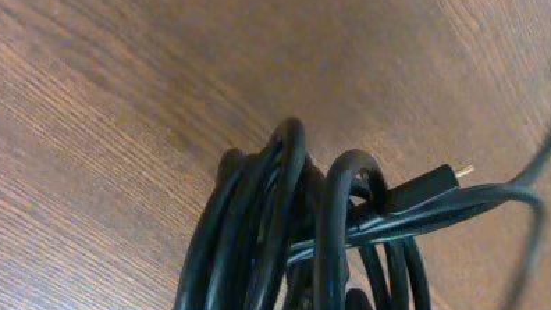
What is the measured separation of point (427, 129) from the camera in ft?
0.95

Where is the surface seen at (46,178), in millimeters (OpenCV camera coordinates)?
(-100, 10, 215)

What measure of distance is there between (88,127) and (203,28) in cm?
7.0

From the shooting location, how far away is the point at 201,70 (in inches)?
8.97

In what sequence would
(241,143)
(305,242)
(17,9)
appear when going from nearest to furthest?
(305,242) < (17,9) < (241,143)

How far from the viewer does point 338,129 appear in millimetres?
264

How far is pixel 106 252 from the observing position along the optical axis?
23.1 cm

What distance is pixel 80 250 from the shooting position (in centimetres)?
22.7

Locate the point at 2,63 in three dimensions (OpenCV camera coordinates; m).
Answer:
(-0.109, -0.037, 0.199)

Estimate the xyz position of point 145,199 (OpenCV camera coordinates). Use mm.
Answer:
(-62, 22, 233)

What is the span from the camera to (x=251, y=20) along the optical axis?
232mm

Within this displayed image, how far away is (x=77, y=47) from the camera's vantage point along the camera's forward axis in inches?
8.17

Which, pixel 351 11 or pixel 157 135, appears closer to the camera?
pixel 157 135

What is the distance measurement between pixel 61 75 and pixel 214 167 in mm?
80

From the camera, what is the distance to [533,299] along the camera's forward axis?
37.7 cm

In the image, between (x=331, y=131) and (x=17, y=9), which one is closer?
(x=17, y=9)

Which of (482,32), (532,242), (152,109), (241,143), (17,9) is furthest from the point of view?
(532,242)

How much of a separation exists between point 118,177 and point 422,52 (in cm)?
18.8

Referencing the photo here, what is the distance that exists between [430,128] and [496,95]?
0.06 meters

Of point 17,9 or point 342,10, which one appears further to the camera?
point 342,10

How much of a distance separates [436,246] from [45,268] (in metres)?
0.24

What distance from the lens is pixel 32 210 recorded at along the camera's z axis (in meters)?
0.22

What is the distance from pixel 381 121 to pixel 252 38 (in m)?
0.10
